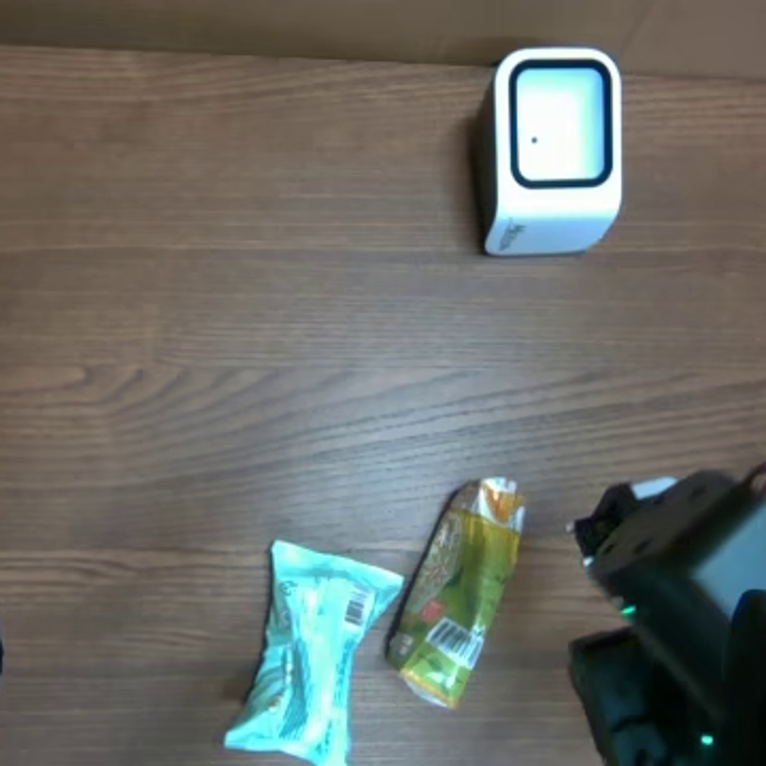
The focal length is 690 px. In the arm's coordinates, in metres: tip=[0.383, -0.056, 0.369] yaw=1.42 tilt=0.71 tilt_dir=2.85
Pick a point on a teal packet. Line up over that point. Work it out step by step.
Teal packet: at (303, 679)
Spot straight below the gripper: (284, 572)
Offset right in the image: about 0.013 m
Offset up in the image: about -0.063 m
Image right, in the arm's axes = (cos(yaw), sin(yaw)) = (cos(1.42), sin(1.42)) = (0.150, 0.989)
Image up, in the arm's axes = (-sin(yaw), cos(yaw)) = (-0.989, 0.150)
Move = offset right * image right + offset up * image up = 0.013 * (0.150, 0.989) + (-0.063) * (-0.989, 0.150) = (0.064, 0.003) m
Goal = tip + move = (0.383, -0.056) + (0.064, 0.003) = (0.447, -0.053) m
Distance to move = sqrt(0.064^2 + 0.003^2) = 0.064 m
Lined up to begin with (within 0.02 m)? 0.064 >= 0.02, so no
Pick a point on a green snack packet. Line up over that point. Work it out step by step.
Green snack packet: at (458, 590)
Spot straight below the gripper: (284, 572)
Offset right in the image: about 0.106 m
Offset up in the image: about -0.010 m
Image right, in the arm's axes = (cos(yaw), sin(yaw)) = (cos(1.42), sin(1.42)) = (0.150, 0.989)
Image up, in the arm's axes = (-sin(yaw), cos(yaw)) = (-0.989, 0.150)
Move = offset right * image right + offset up * image up = 0.106 * (0.150, 0.989) + (-0.010) * (-0.989, 0.150) = (0.026, 0.103) m
Goal = tip + move = (0.383, -0.056) + (0.026, 0.103) = (0.409, 0.047) m
Distance to move = sqrt(0.026^2 + 0.103^2) = 0.106 m
Lined up to begin with (within 0.02 m)? 0.106 >= 0.02, so no
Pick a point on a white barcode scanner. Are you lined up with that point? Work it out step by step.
White barcode scanner: at (554, 152)
Spot straight below the gripper: (284, 572)
Offset right in the image: about 0.172 m
Offset up in the image: about 0.276 m
Image right, in the arm's axes = (cos(yaw), sin(yaw)) = (cos(1.42), sin(1.42)) = (0.150, 0.989)
Image up, in the arm's axes = (-sin(yaw), cos(yaw)) = (-0.989, 0.150)
Move = offset right * image right + offset up * image up = 0.172 * (0.150, 0.989) + 0.276 * (-0.989, 0.150) = (-0.247, 0.212) m
Goal = tip + move = (0.383, -0.056) + (-0.247, 0.212) = (0.136, 0.156) m
Distance to move = sqrt((-0.247)^2 + 0.212^2) = 0.326 m
Lined up (within 0.02 m)? 0.326 >= 0.02, so no
